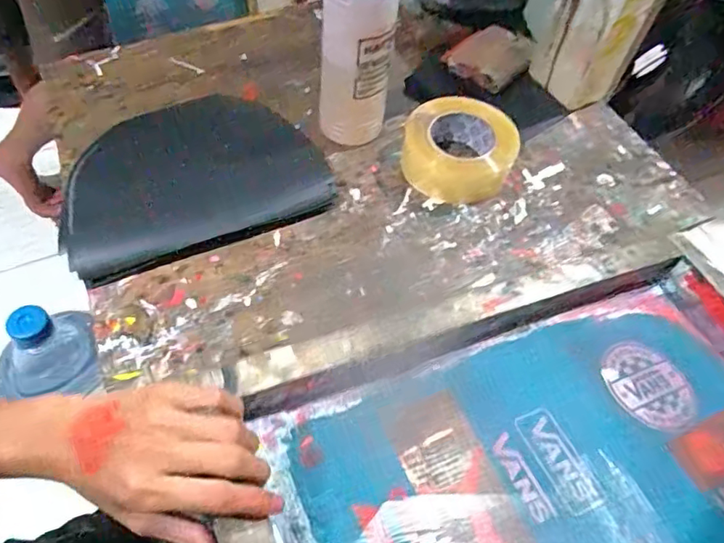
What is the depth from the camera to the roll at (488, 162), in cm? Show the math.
Edges: (400, 150), (520, 150)
True size parallel to the image plane: about 14.7 cm
Apparent size = 520 - 400 = 120 px
Focal length: about 550 px
Distance from the camera = focal length * true size / apparent size = 550 * 14.7 / 120 = 67.4 cm
